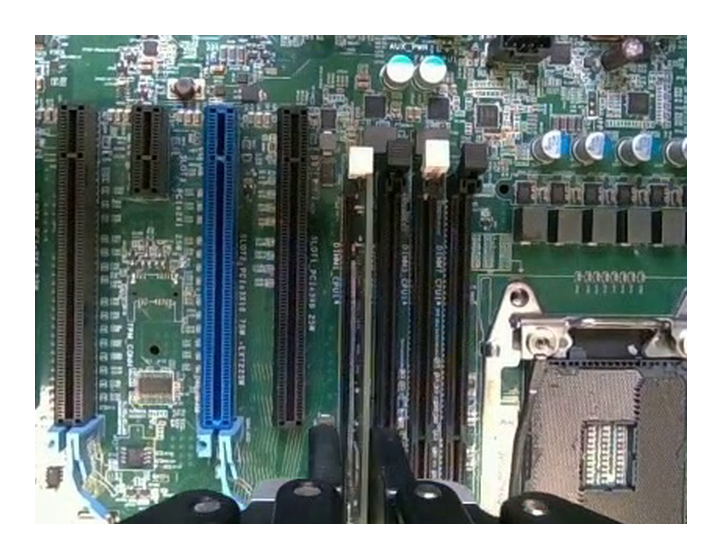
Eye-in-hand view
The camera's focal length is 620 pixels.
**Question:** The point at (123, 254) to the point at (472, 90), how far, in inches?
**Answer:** 4.5 inches

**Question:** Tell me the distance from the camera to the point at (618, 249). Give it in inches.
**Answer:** 7.5 inches

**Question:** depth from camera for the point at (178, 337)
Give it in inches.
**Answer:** 7.0 inches

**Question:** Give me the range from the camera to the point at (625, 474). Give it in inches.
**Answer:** 7.6 inches

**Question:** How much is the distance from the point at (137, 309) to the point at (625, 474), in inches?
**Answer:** 6.0 inches

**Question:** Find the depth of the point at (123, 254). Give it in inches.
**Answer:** 6.8 inches

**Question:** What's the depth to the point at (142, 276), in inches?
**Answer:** 6.9 inches

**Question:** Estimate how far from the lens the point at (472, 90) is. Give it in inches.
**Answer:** 7.2 inches

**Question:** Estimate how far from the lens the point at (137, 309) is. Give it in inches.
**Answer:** 6.9 inches

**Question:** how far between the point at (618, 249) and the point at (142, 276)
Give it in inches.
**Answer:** 5.6 inches

